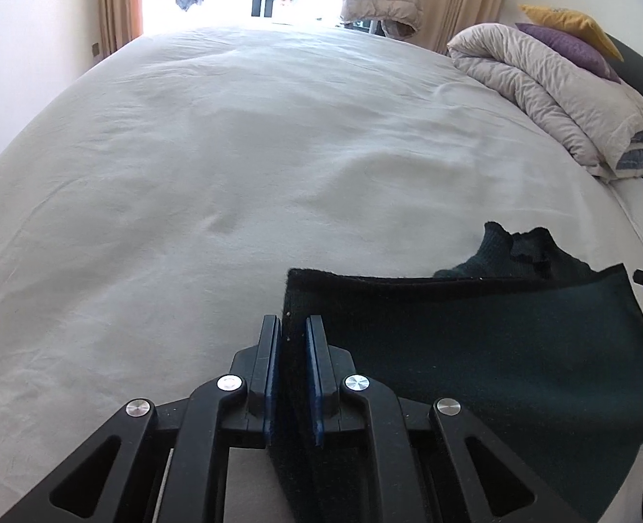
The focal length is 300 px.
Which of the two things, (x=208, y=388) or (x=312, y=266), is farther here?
(x=312, y=266)

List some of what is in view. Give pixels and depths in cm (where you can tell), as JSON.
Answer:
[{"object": "white bed sheet", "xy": [203, 201], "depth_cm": 20.3}, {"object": "rolled duvet", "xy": [558, 95]}, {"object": "dark green sweater", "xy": [493, 361], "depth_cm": 17.6}]

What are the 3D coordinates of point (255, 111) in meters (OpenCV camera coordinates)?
(-0.074, -0.172, 0.307)

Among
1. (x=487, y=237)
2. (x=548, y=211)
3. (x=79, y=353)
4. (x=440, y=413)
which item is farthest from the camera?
(x=548, y=211)

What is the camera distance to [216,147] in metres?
0.25

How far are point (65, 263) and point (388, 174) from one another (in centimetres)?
28.3

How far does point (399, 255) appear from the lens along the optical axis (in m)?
0.21

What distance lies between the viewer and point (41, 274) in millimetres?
129

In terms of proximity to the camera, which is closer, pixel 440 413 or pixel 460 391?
pixel 440 413

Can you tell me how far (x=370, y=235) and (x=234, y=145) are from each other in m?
0.15

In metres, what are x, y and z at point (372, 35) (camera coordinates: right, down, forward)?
(0.243, -0.948, 0.989)

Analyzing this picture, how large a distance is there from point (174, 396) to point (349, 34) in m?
1.20

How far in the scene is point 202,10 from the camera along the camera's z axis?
212.1 cm

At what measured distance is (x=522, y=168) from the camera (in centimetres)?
40.6

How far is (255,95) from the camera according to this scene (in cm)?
33.8

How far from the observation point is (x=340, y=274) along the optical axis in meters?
0.19

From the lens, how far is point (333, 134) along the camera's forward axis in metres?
0.31

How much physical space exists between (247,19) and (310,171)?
102.7 centimetres
